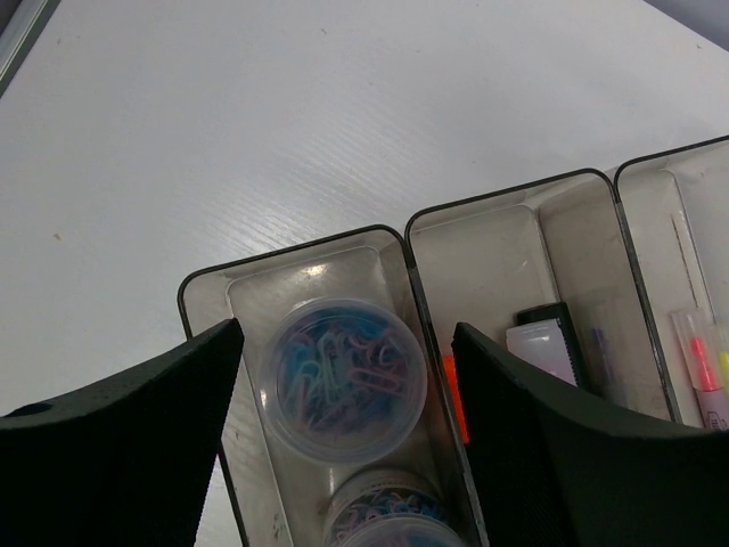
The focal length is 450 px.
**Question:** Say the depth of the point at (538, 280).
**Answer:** around 214 mm

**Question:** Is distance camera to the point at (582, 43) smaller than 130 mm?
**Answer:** nope

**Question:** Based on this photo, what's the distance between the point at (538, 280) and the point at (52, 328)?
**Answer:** around 227 mm

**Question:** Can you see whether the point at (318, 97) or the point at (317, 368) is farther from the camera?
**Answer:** the point at (318, 97)

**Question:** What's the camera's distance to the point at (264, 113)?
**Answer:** around 209 mm

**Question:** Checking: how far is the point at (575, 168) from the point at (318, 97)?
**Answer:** around 130 mm

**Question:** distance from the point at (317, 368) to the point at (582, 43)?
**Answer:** around 204 mm

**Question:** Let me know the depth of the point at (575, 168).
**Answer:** around 217 mm

